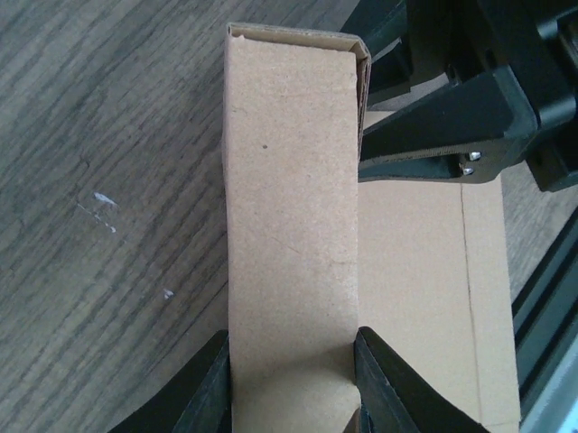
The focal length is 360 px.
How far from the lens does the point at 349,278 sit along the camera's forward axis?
0.078 metres

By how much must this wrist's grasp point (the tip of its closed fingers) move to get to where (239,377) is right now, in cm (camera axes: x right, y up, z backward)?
(-1.2, 0.1, 2.0)

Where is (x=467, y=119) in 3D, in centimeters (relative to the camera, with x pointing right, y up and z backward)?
(4.9, 2.8, -10.0)

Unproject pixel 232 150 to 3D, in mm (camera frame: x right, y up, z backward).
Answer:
(-13, 15, -75)

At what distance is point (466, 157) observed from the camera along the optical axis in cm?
12.3

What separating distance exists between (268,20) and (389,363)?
209mm

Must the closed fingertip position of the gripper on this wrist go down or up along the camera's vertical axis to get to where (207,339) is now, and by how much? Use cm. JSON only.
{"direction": "down", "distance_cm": 3.6}

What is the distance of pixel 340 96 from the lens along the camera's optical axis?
0.077m

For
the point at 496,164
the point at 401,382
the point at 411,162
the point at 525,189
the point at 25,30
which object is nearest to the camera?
the point at 401,382

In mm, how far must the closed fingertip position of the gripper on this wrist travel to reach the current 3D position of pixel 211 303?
125

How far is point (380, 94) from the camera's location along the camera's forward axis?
0.160 metres

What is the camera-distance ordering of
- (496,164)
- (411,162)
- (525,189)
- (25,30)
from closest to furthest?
(496,164) → (411,162) → (25,30) → (525,189)

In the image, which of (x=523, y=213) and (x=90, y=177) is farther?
(x=523, y=213)

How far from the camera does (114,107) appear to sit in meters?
0.194

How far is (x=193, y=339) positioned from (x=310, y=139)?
169 millimetres

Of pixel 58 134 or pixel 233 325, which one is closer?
pixel 233 325

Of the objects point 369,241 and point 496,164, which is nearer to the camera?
point 496,164

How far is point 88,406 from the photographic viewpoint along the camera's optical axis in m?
0.194

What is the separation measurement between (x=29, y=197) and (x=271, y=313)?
176 mm

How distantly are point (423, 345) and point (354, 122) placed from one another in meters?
0.154

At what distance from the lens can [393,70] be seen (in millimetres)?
158

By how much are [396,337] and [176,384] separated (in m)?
0.152

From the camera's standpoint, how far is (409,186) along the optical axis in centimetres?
20.0

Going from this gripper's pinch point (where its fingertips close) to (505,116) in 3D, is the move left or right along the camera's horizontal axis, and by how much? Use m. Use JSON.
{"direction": "right", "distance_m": 0.056}

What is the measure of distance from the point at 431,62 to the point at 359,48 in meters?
0.091

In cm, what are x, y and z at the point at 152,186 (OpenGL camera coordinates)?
(-7.9, 1.9, -20.0)

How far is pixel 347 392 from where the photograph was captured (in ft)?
0.257
